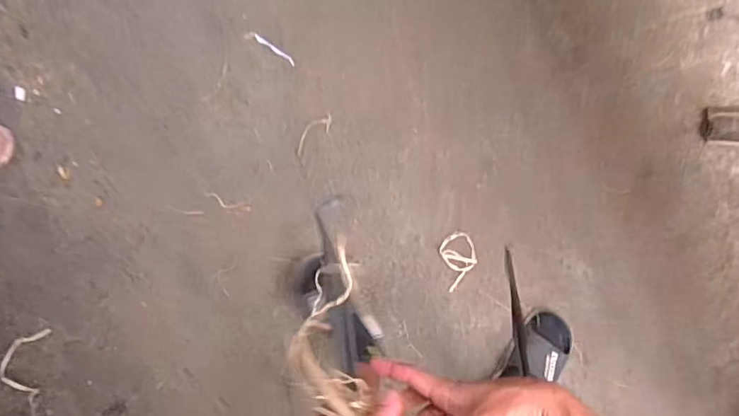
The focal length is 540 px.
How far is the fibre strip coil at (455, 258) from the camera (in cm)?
114.2
